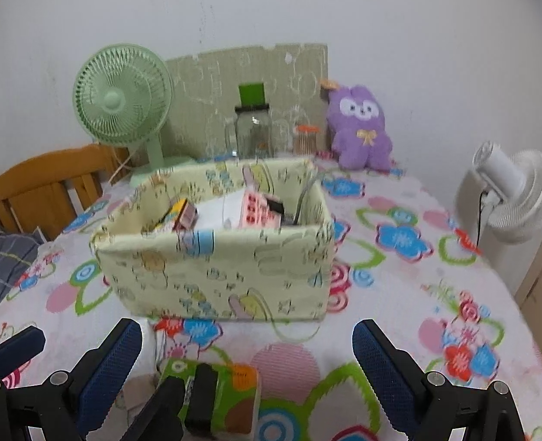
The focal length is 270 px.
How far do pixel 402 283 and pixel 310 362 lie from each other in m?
0.135

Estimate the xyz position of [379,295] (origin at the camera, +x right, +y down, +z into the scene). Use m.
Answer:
(0.110, 0.072, 0.242)

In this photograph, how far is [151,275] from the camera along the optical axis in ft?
0.643

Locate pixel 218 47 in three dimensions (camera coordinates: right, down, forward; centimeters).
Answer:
(-11.5, -42.6, 54.4)

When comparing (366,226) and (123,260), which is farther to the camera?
(366,226)

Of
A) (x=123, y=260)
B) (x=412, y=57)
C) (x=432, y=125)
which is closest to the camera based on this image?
(x=123, y=260)

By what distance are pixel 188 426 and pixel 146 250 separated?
0.420ft

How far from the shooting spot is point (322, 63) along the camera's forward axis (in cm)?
56.2

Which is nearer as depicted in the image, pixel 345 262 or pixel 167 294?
pixel 167 294

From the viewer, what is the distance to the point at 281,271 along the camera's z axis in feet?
0.623

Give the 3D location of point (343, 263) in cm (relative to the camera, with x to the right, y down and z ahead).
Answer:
(8.1, 4.6, 28.8)

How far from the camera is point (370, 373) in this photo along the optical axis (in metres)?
0.089

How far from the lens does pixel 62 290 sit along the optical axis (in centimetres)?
26.4

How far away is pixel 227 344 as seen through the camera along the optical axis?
8.11 inches

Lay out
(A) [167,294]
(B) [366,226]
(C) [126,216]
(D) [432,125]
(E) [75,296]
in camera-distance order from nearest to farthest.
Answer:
1. (A) [167,294]
2. (C) [126,216]
3. (E) [75,296]
4. (B) [366,226]
5. (D) [432,125]

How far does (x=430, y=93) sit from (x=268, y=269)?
27.47 inches

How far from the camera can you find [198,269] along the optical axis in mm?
191

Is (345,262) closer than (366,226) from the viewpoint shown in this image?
Yes

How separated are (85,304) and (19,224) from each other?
3.301ft

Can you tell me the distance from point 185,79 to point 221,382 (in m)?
0.661

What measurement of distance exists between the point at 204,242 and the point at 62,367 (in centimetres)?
19.9

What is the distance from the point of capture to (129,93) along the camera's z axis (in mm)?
392

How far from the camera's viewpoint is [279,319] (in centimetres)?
21.8
